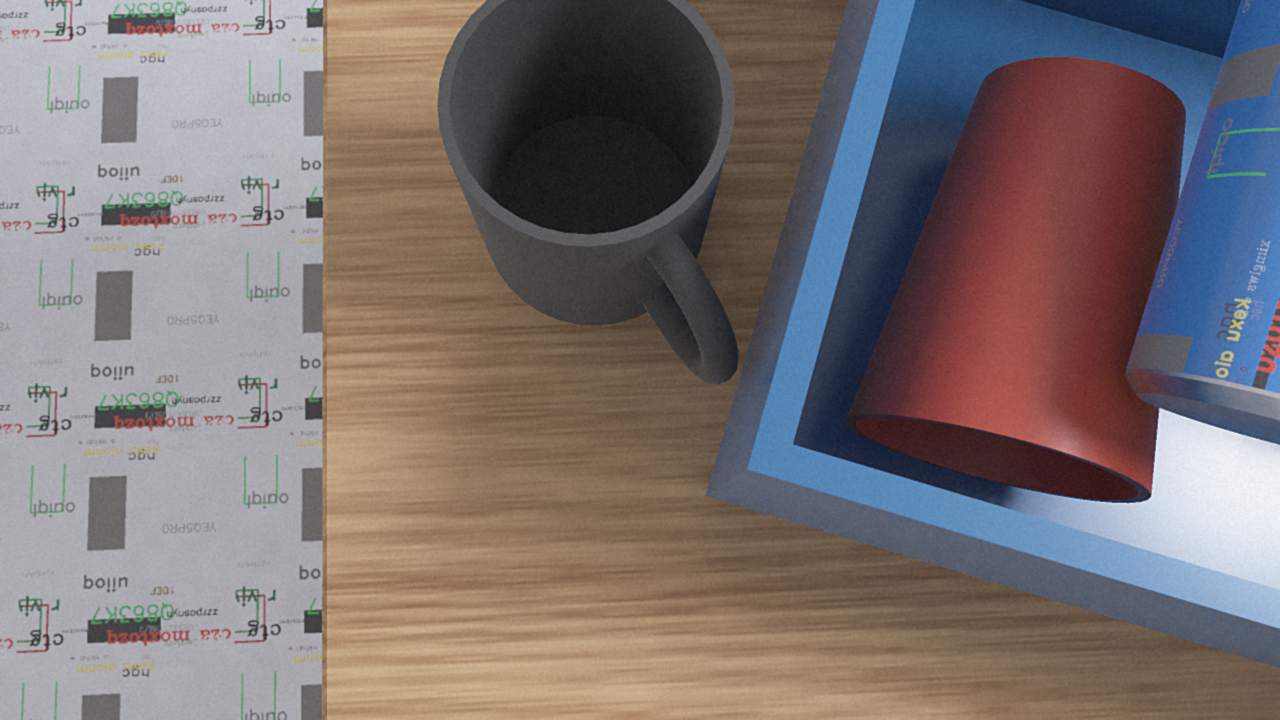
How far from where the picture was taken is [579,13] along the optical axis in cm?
31.2

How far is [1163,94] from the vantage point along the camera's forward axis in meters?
0.32

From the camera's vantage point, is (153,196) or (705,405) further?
(153,196)

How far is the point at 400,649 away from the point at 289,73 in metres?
0.92

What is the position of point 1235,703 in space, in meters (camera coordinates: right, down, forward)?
(0.186, 0.107, 0.362)

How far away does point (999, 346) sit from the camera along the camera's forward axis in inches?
11.64

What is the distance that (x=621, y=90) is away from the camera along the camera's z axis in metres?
0.36

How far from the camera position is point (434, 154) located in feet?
1.27

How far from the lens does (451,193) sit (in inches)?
15.11

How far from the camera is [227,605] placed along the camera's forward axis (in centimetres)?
106.8

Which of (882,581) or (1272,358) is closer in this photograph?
(1272,358)

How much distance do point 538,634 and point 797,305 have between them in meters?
0.16

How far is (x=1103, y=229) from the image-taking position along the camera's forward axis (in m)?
0.30

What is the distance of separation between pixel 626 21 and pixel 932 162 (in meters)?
0.13

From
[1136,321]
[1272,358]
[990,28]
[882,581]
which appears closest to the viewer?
[1272,358]

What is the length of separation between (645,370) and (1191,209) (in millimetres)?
169

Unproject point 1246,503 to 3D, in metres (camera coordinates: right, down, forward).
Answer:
(0.193, 0.046, 0.369)
